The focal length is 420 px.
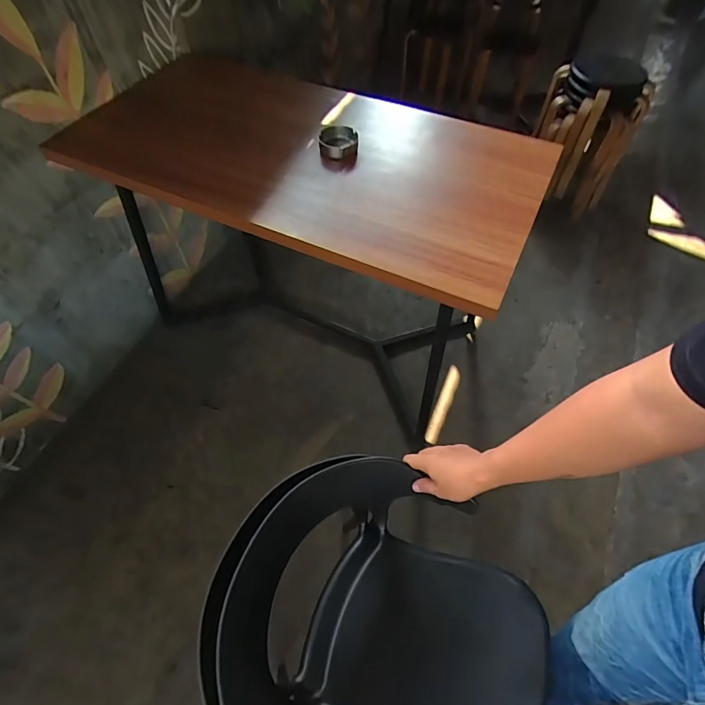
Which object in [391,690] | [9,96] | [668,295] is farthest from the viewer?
[668,295]

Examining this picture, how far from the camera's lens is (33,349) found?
1305 millimetres

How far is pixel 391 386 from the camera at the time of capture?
1.573 meters

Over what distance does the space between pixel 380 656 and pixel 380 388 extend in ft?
3.057

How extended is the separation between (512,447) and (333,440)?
982 mm

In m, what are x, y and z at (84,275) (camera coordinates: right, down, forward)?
(-0.865, -0.249, 1.357)

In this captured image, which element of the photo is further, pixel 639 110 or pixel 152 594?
pixel 639 110

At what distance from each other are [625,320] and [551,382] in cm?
47.1

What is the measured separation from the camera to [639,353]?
5.344 ft

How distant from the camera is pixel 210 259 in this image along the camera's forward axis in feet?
5.859

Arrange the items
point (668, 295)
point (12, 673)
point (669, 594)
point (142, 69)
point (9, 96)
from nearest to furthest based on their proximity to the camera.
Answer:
point (669, 594), point (9, 96), point (12, 673), point (142, 69), point (668, 295)

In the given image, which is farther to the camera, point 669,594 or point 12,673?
point 12,673

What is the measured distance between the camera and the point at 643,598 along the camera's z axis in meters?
0.549

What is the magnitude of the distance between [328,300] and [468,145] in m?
0.866

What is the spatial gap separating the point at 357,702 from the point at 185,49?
1764mm

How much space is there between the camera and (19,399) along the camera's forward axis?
130.3 centimetres

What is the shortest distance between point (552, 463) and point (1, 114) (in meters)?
1.379

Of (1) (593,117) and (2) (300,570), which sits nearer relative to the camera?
(2) (300,570)

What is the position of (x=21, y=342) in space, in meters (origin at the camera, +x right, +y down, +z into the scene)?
(-0.995, -0.030, 1.267)

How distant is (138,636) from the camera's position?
3.765ft

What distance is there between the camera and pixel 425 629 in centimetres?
73.1

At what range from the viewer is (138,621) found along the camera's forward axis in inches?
45.86

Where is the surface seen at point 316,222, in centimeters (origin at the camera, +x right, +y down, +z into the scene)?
(-7.6, -27.9, 90.3)
